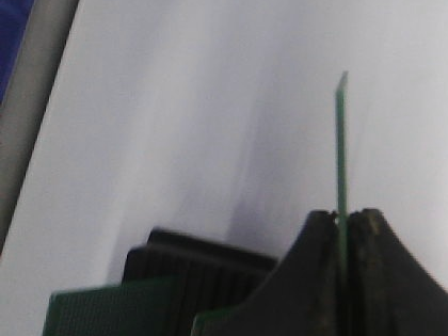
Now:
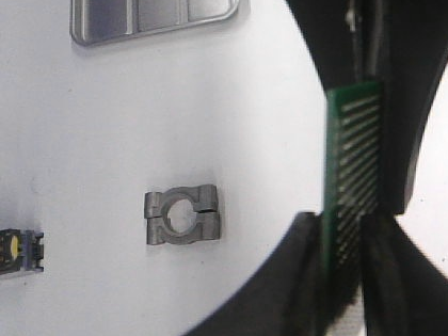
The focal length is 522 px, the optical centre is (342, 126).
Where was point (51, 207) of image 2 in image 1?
out of view
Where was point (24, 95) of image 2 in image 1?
out of view
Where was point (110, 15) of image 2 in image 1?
out of view
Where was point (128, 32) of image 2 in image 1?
out of view
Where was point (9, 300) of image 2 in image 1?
out of view
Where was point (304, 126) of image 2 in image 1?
out of view
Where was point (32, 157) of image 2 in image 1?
out of view
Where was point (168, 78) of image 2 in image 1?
out of view
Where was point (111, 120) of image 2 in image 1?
out of view
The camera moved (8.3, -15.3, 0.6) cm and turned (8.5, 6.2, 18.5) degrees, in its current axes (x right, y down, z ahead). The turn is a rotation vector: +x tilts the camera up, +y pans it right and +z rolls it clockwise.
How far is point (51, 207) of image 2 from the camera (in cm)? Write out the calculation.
In image 1: out of view, so can't triangulate
Depth: about 40.0 cm
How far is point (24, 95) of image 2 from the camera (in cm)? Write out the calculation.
In image 1: out of view, so can't triangulate
Depth: about 43.3 cm
